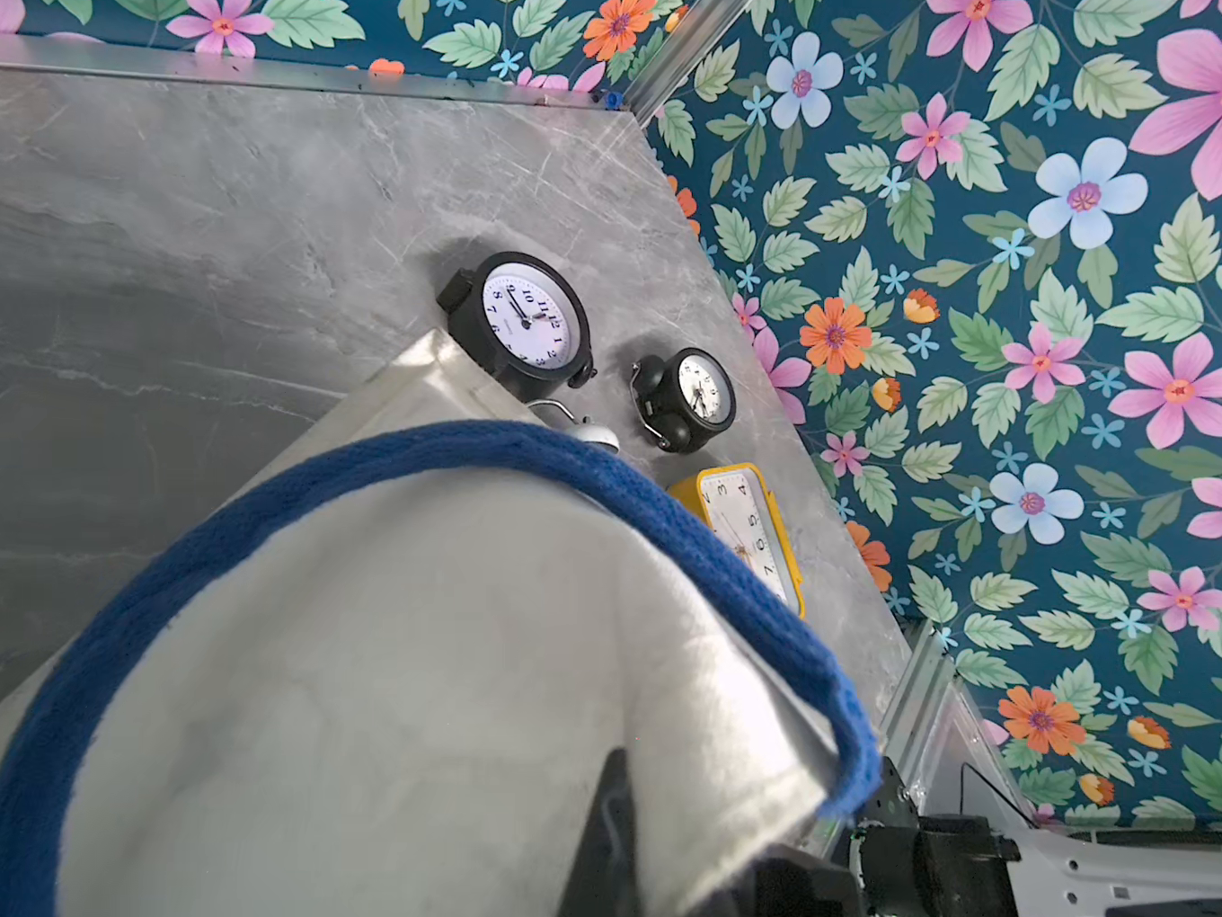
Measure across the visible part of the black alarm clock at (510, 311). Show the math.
True size ≈ 11.6 cm
Edge pixels: (468, 269), (582, 383)
Size in pixels = √((582 − 468)² + (383 − 269)²) = 161 px
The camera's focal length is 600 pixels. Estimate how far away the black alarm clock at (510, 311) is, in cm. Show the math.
Distance = focal length × true size / size in pixels = 600 × 11.6 / 161 = 43.2 cm
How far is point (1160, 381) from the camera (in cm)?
55.1
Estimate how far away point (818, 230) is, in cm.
68.9
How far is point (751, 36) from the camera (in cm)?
66.5
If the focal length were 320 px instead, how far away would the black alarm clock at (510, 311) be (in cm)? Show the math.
Distance = focal length × true size / size in pixels = 320 × 11.6 / 161 = 23.1 cm
